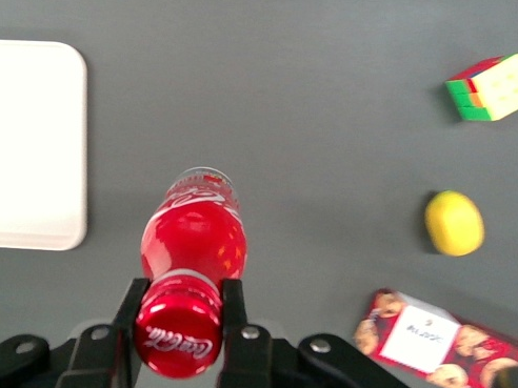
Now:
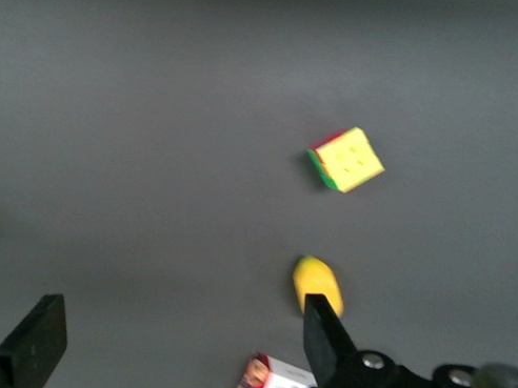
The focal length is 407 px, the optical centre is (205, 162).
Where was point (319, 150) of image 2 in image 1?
[473, 78]
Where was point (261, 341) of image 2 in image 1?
[389, 277]
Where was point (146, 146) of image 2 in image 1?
[280, 76]
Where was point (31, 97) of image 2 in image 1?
[159, 24]
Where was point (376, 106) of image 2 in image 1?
out of view
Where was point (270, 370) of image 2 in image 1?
[405, 303]
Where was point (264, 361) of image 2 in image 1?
[396, 295]
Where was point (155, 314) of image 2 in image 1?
[283, 249]
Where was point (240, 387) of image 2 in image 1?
[369, 320]
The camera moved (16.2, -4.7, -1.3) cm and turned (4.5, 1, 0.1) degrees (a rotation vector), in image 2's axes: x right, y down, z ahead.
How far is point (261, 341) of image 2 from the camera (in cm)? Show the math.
In image 1: (389, 277)
Lens distortion: small
Corrected for the turn = (389, 277) rotated by (-4.5, -1, -0.1) degrees = (385, 311)
Shift in x = 385 - 261 = 124 px
Pixels from centre = 385 - 205 = 180 px
Depth = (focal length · move right - pixels from centre · move ahead) / shift = (407 · 16.2 - 180 · (-1.3)) / 124 = (6593.4 - (-234)) / 124 = 6827.4 / 124 = 55.1 cm
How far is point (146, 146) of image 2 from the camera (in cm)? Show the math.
In image 1: (280, 76)
Lens distortion: small
Corrected for the turn = (280, 76) rotated by (-4.5, -1, -0.1) degrees = (272, 109)
Shift in x = 272 - 146 = 126 px
Pixels from centre = 272 - 205 = 67 px
Depth = (focal length · move right - pixels from centre · move ahead) / shift = (407 · 16.2 - 67 · (-1.3)) / 126 = (6593.4 - (-87.1)) / 126 = 6680.5 / 126 = 53.0 cm
